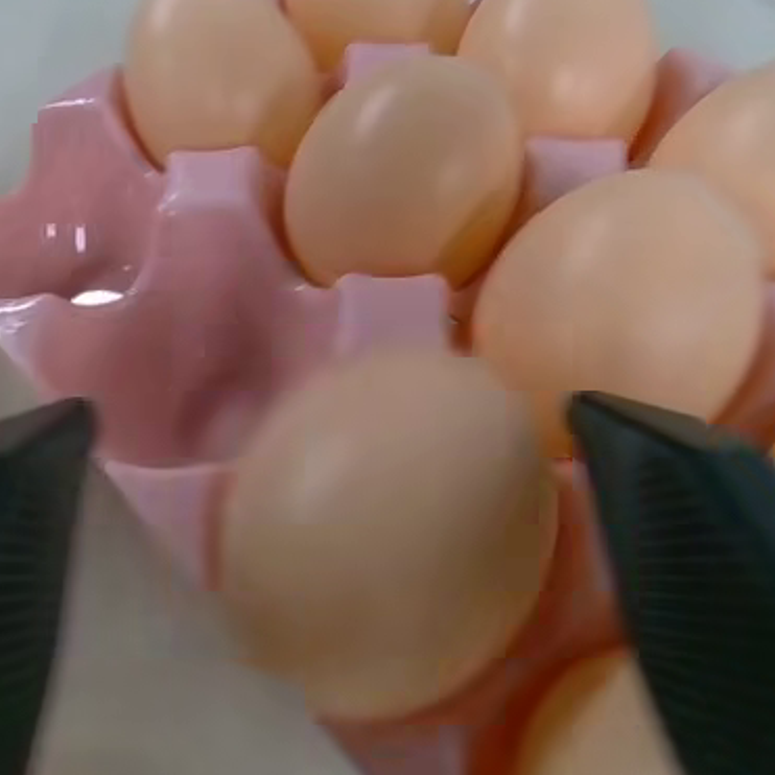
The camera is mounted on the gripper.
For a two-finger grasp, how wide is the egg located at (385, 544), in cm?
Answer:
about 4.0 cm
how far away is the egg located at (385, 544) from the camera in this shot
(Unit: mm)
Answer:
about 87 mm
